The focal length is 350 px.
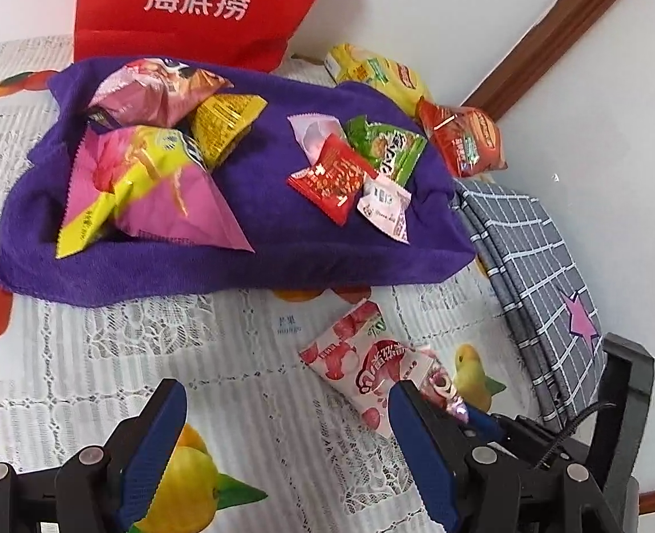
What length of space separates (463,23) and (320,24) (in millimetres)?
256

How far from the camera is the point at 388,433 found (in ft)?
0.68

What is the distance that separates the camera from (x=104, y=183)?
6.42 inches

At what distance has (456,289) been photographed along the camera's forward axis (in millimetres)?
327

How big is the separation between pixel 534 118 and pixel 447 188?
0.46m

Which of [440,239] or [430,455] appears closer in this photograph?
[430,455]

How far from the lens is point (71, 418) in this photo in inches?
5.05

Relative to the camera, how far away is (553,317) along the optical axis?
0.35m

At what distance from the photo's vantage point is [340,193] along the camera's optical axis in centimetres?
27.6

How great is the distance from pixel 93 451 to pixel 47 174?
15.5 centimetres

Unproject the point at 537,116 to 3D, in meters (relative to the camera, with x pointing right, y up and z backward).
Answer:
(0.424, 0.303, -0.562)

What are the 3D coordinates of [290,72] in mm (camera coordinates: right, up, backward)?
(-41, 255, -409)

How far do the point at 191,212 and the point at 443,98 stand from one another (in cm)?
64.3

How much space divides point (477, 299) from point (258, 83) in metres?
0.30

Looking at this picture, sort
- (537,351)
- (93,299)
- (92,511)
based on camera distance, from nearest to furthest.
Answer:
(92,511), (93,299), (537,351)

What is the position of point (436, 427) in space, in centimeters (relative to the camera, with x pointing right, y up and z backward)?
(3.1, -4.3, -8.7)

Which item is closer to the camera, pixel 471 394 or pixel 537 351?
pixel 471 394

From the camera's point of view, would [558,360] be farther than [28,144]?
Yes

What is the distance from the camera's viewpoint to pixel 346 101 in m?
0.35

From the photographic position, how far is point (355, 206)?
0.29 m

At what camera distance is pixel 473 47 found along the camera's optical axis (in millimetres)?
518

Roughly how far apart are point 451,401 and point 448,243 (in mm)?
140

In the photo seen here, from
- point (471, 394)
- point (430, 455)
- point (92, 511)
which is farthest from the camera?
point (471, 394)
